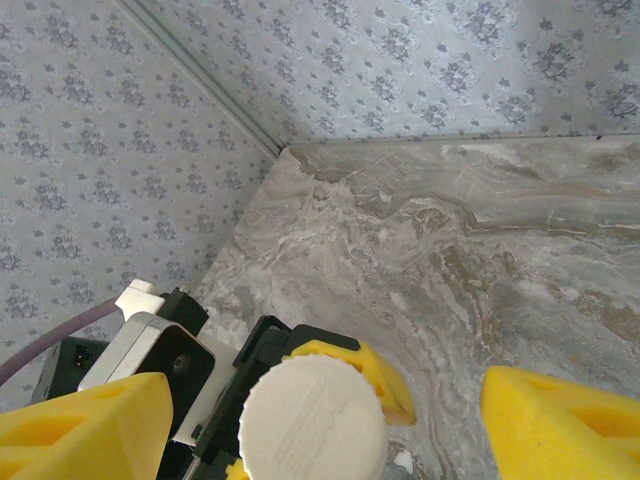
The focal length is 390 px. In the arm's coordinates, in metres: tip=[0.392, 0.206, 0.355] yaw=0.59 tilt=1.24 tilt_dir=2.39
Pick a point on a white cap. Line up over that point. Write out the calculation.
White cap: at (312, 419)
Where the gripper would land: (356, 405)
Error right in the image ≈ -0.011 m
Error up in the image ≈ -0.004 m
Image right, in the arm's axes = (cos(yaw), sin(yaw)) = (cos(0.59), sin(0.59)) = (0.831, 0.556)
Image up, in the arm's axes = (-sin(yaw), cos(yaw)) = (-0.556, 0.831)
Move = error right × image right + error up × image up = -0.011 × (0.831, 0.556) + (-0.004) × (-0.556, 0.831) = (-0.007, -0.009) m
Target = tip + move = (0.392, 0.206) + (-0.007, -0.009) = (0.385, 0.197) m
Length of the move = √((-0.007)² + (-0.009)²) = 0.011 m
Lined up to begin with (within 0.02 m)? 0.011 < 0.02, so yes
